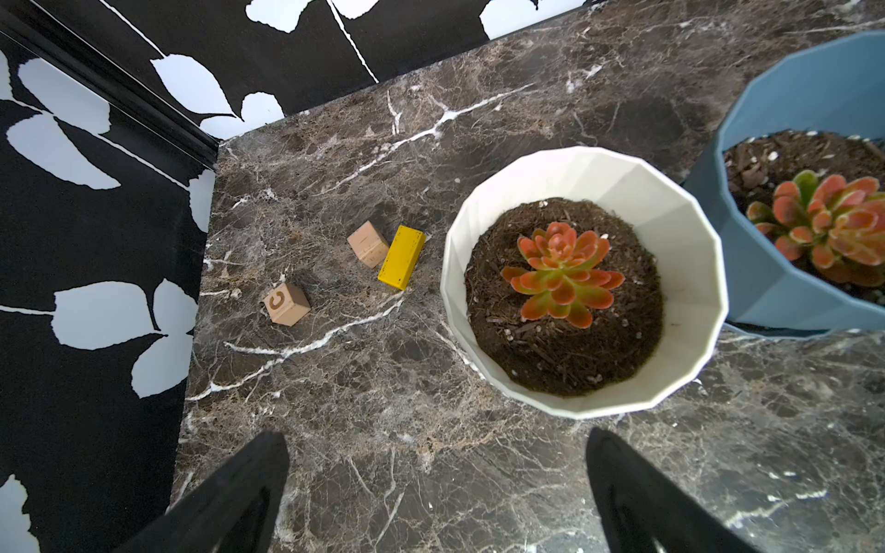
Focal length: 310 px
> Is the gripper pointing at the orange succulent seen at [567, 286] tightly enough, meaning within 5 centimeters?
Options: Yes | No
No
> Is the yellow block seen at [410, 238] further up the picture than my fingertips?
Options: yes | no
yes
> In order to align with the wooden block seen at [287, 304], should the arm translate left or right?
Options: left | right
left
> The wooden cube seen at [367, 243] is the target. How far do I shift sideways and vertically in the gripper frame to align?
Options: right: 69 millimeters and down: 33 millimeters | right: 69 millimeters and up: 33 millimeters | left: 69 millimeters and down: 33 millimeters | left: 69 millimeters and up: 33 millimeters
left: 69 millimeters and down: 33 millimeters
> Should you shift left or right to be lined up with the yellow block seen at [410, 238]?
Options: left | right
left
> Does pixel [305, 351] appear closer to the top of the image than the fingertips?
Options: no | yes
yes
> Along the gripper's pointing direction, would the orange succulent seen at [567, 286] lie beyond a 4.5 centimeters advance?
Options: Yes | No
Yes
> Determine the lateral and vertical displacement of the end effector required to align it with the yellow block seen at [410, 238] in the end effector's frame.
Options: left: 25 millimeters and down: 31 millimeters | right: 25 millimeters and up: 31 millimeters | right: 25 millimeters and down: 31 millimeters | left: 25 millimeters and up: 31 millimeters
left: 25 millimeters and down: 31 millimeters
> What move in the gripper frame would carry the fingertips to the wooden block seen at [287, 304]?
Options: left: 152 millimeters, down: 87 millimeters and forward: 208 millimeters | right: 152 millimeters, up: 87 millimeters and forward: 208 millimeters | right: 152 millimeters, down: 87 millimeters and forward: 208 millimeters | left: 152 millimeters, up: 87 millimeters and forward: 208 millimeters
left: 152 millimeters, down: 87 millimeters and forward: 208 millimeters
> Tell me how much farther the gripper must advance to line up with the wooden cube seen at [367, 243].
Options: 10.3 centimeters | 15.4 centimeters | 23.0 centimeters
23.0 centimeters
